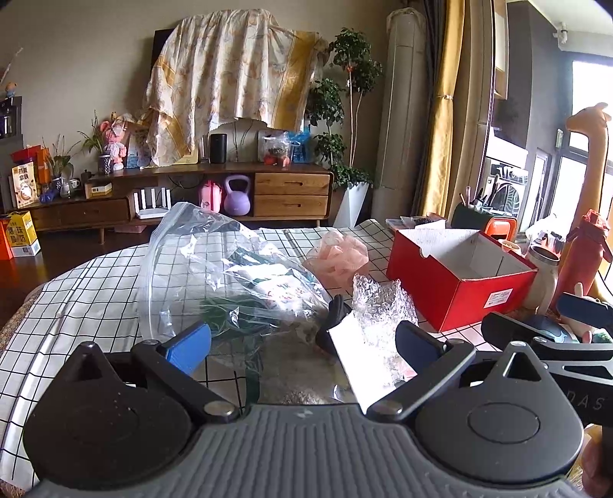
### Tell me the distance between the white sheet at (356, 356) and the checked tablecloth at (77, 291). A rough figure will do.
~52 cm

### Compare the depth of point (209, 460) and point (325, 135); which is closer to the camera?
point (209, 460)

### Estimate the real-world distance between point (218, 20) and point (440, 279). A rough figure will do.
~199 cm

